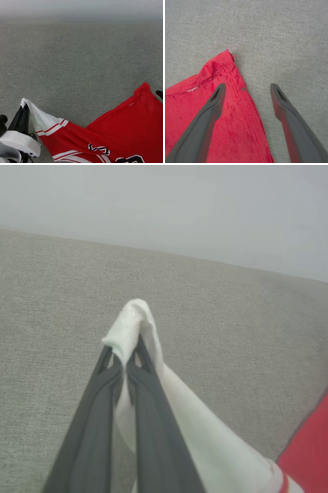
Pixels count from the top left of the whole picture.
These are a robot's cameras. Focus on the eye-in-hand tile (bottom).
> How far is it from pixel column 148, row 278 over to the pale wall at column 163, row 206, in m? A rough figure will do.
Approximately 0.30 meters.
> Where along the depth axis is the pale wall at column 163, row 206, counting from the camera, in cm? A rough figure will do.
Roughly 54 centimeters.
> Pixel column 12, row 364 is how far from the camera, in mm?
It's about 183 millimeters away.
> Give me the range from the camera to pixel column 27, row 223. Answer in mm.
Approximately 500 millimeters.
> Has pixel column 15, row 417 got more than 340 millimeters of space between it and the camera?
No
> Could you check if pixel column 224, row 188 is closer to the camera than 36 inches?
Yes
